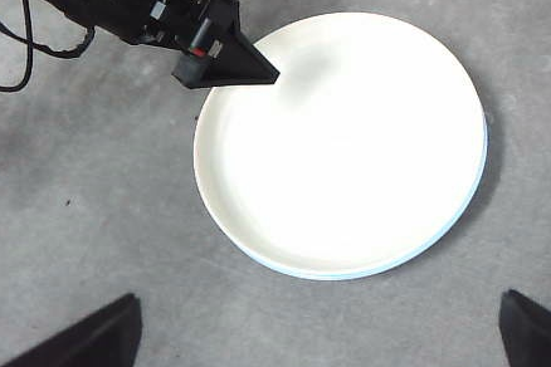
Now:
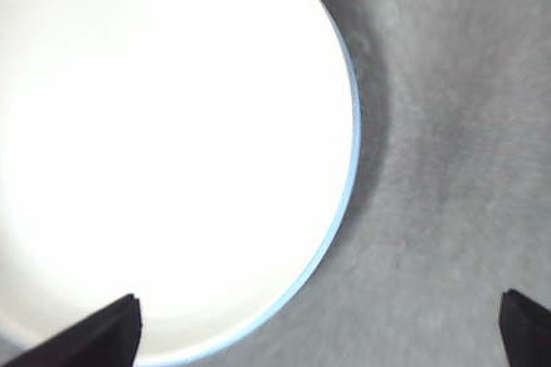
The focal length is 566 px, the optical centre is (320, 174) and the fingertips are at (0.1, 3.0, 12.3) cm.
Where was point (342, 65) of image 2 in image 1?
[480, 119]
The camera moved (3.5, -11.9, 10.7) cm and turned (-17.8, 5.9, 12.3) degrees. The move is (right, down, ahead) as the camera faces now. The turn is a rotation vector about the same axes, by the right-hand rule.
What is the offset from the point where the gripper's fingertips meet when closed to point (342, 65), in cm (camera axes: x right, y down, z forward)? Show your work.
In image 1: (480, 119)
Lens distortion: small
Without the rotation = (480, 119) rotated by (17.8, -5.9, -12.3) degrees = (394, -96)
Shift in y = -96 - 65 = -161 px
Pixels from centre = -96 - 174 = -270 px
Depth = (focal length * move down - pixels from centre * move ahead) / shift = (566 * (-11.9) - (-270) * 10.7) / (-161) = (-6735.4 - (-2889)) / (-161) = -3846.4 / (-161) = 23.9 cm
Right of the camera = (x - centre x) * depth / focal length = (342 - 320) * 23.9 / 566 = 0.9 cm
Down from the camera = (y - centre y) * depth / focal length = (65 - 174) * 23.9 / 566 = -4.6 cm
Offset = (right, down, depth) - fingertips = (0.9, -4.6, 23.9) - (0.1, 3.0, 12.3) = (0.8, -7.6, 11.6) cm
Between the fingers? no
